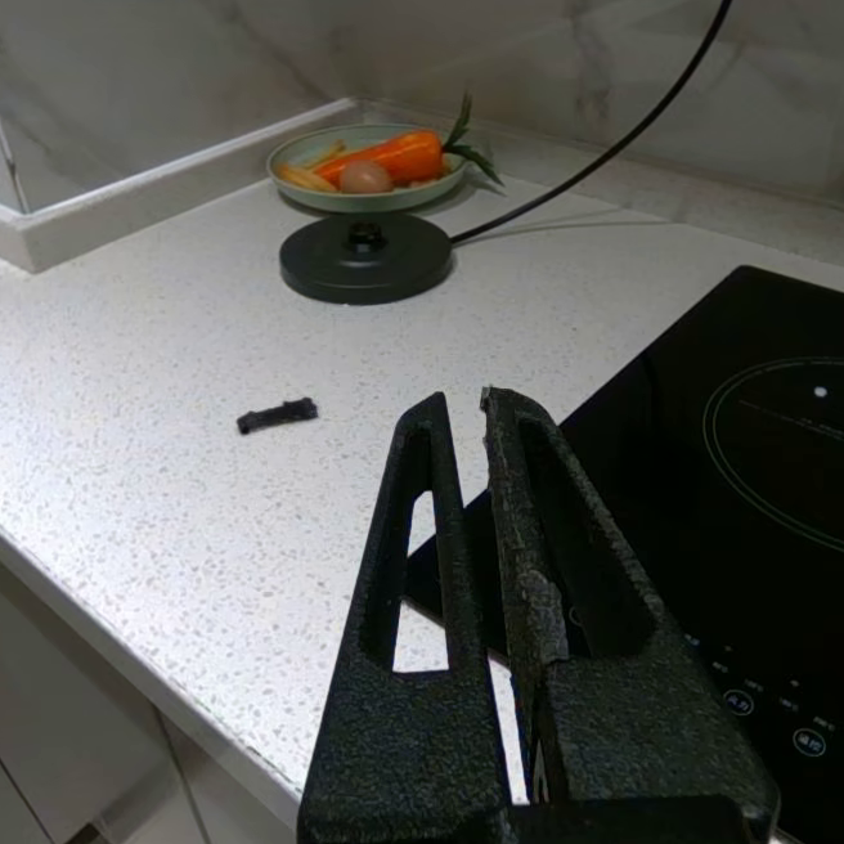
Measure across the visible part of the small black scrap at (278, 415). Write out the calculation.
Actual size ≈ 5.0 cm
Edge pixels: (237, 425), (316, 406)
Size in the image = sqrt((316 - 237)^2 + (425 - 406)^2) = 81 px
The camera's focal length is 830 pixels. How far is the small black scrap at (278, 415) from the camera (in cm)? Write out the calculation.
Depth = focal length * actual size / size in the image = 830 * 5.0 / 81 = 51.2 cm
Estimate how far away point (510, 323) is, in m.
0.605
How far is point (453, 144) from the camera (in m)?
0.784
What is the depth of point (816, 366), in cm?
54.3
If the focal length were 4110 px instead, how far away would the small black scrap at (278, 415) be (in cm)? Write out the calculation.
Depth = focal length * actual size / size in the image = 4110 * 5.0 / 81 = 253.7 cm
